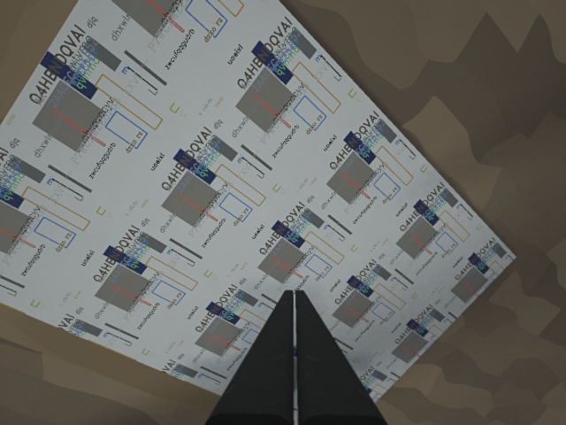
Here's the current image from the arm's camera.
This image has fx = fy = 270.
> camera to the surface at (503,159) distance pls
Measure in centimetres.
It's roughly 17.8 cm from the lens.
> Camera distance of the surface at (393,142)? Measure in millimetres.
About 159 mm.
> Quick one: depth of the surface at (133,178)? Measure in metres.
The depth is 0.139 m.
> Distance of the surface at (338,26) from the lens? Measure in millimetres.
Approximately 137 mm.
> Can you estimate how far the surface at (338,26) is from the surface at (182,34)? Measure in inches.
About 3.0 in.
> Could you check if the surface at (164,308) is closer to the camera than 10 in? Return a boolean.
True
